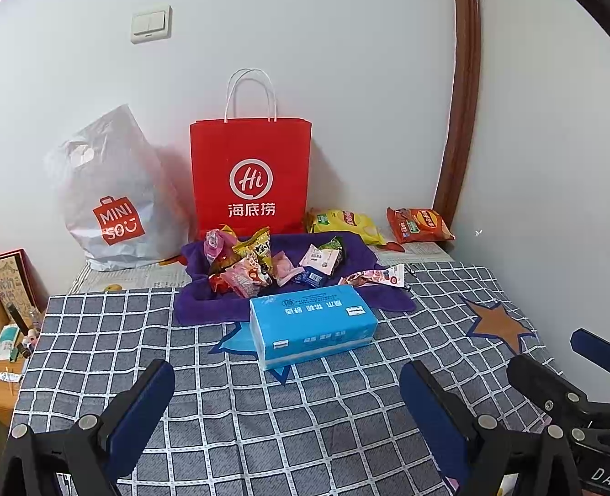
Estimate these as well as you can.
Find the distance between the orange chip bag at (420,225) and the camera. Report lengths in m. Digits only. 0.726
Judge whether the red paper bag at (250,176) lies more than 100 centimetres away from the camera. No.
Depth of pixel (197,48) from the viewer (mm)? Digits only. 457
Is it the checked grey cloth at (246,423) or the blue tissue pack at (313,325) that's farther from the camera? blue tissue pack
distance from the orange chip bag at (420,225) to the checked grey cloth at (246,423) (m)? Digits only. 0.654
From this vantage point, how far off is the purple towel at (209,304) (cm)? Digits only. 38.2
